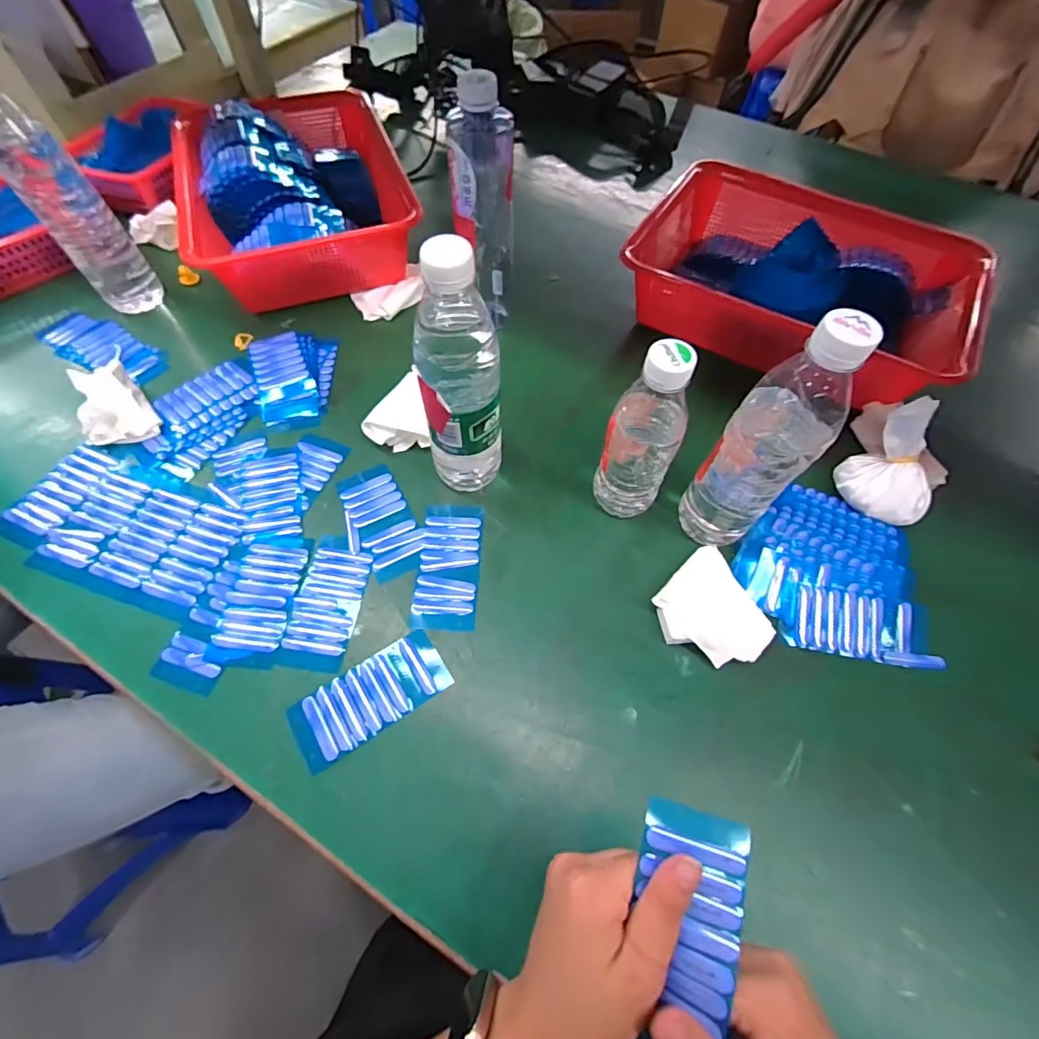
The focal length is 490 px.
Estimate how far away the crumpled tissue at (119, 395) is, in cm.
50.1
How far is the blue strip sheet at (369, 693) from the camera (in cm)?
38.7
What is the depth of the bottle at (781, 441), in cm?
36.7
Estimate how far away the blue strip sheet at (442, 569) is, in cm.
44.5
